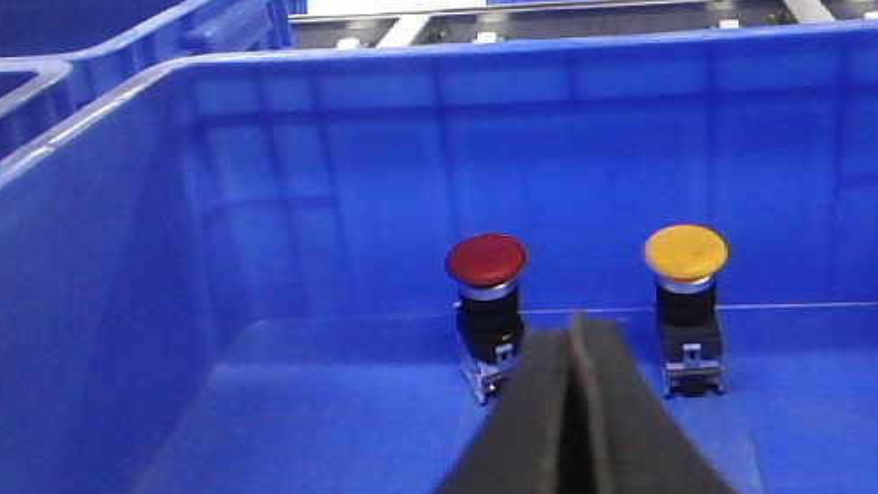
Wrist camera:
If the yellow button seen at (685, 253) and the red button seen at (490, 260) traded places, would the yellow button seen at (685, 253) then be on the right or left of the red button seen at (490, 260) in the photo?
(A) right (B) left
(B) left
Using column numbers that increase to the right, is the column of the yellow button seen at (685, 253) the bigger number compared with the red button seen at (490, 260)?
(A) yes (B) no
(A) yes
